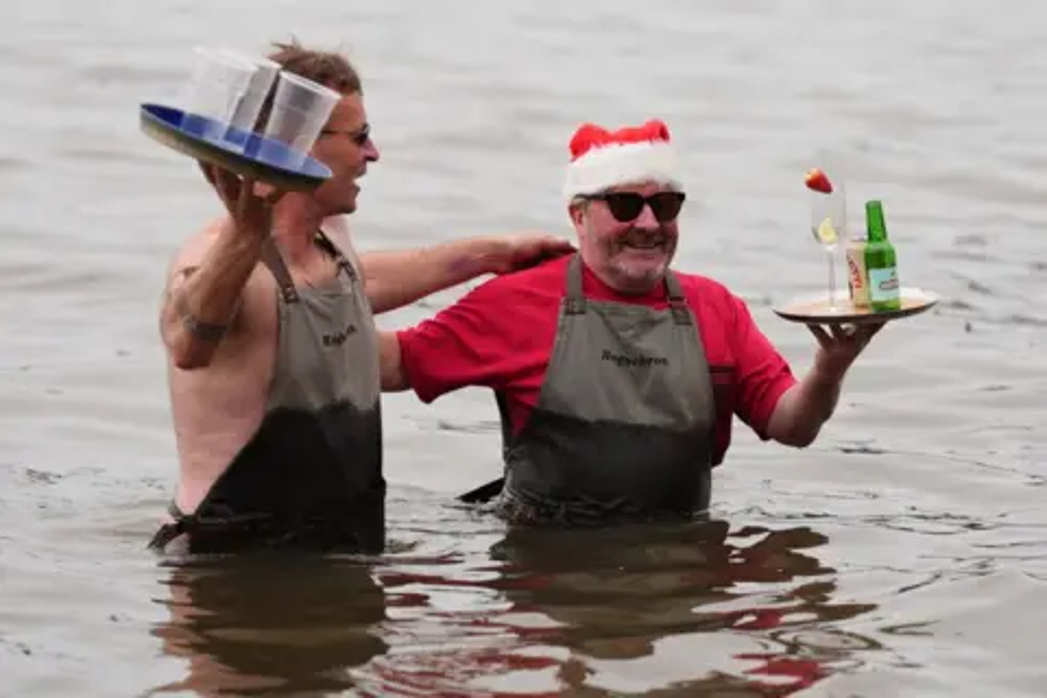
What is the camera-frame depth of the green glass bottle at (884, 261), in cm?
1552.3
